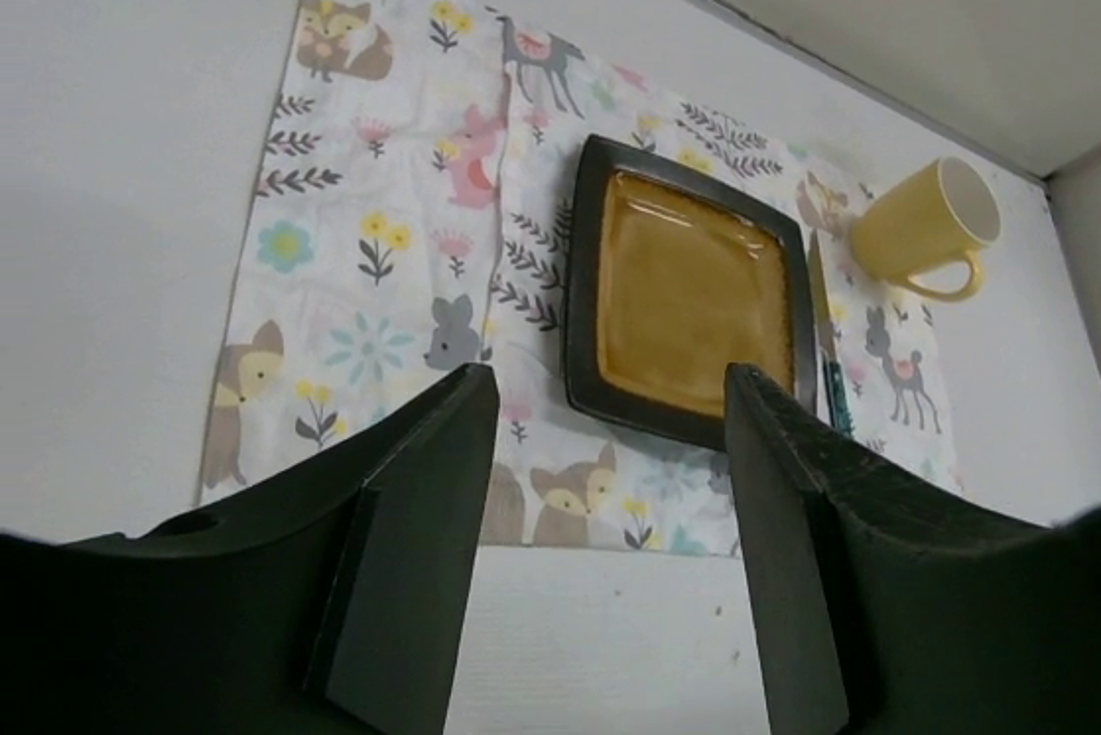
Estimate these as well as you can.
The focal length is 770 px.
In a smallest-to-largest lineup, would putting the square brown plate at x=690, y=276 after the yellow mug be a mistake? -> no
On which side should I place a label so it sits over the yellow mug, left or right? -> right
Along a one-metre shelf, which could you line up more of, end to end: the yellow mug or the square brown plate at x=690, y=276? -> the yellow mug
